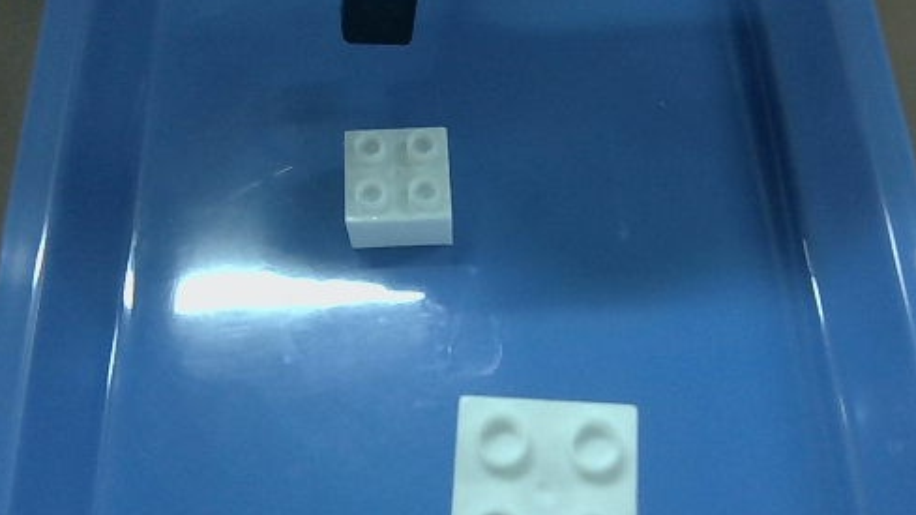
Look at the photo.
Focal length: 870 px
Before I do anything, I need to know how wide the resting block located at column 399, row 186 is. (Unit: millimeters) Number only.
31
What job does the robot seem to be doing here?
Probably picking up toy bricks
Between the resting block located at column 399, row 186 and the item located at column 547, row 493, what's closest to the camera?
item located at column 547, row 493
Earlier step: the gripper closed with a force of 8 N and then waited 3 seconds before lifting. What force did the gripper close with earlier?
8 N
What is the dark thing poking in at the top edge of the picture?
It looks like the dark tip of a gripper finger.
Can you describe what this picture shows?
Two white toy building bricks with round studs lie in a shiny blue tray, with a dark tip reaching in from the top edge.
